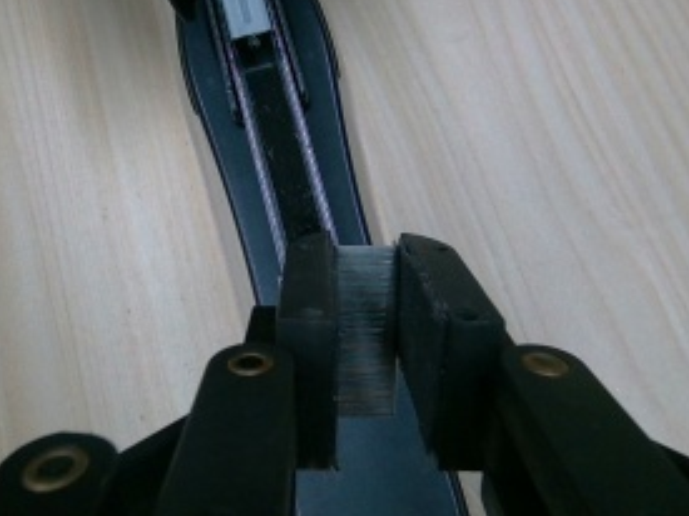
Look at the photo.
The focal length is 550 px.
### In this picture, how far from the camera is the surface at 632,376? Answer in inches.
7.1 in

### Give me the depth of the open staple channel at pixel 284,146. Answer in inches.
6.0 in

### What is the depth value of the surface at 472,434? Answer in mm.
79 mm

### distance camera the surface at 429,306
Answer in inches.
3.2 in

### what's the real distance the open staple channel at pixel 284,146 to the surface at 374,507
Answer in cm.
10.5 cm

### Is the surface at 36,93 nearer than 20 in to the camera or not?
Yep

